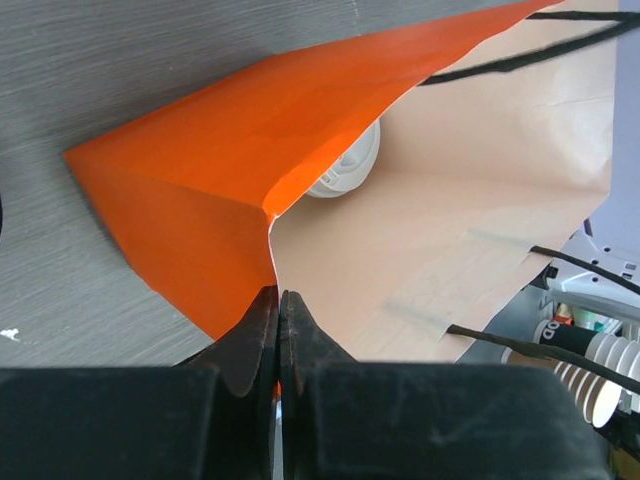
distance camera the point at 415,218
Report lengths in inches. Roughly is fine. Write numbers in words.
Fourteen inches

Is the point at 363,347 more remote from the camera than the point at 204,41?
No

Quick one: depth of the point at 396,213 in inches? Roughly is fine. Write numbers in words.
Fourteen inches

What's the range from the camera to the point at 106,424 in inches? Roughly is fine. Write numbers in words.
One inch

Would you say the point at 505,210 sits under 18 inches away from the camera?
Yes

Tell me the distance between the camera and the point at 122,105. Report lengths in inches. Roughly is fine. Write numbers in words.
Thirteen inches

